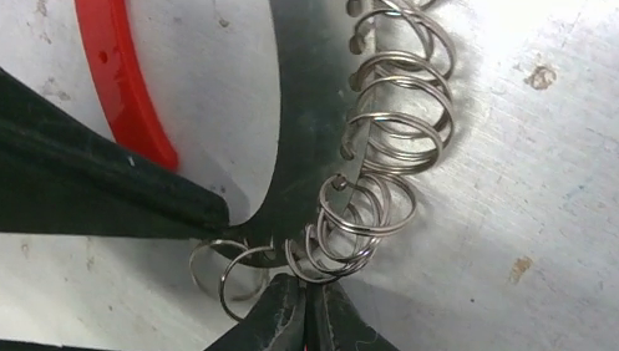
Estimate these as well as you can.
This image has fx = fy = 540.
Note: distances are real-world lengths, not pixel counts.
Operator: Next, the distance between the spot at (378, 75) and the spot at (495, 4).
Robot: about 1.2 inches
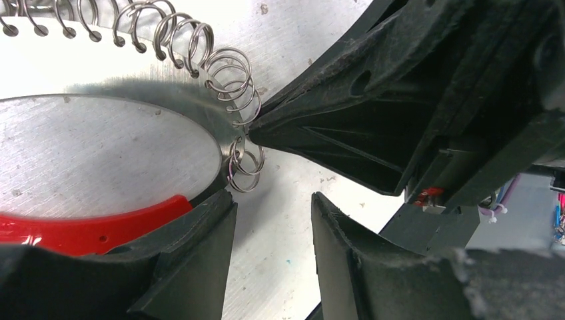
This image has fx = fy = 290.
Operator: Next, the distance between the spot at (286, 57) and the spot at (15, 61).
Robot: about 4.8 inches
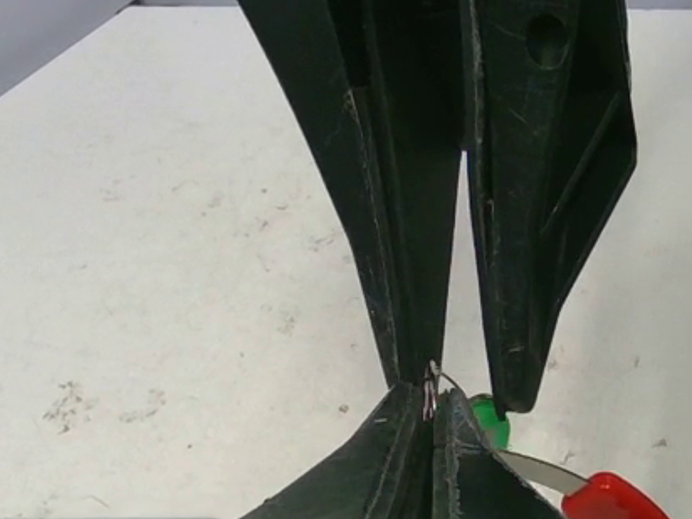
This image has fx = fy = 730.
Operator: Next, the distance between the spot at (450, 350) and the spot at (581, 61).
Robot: about 9.6 inches
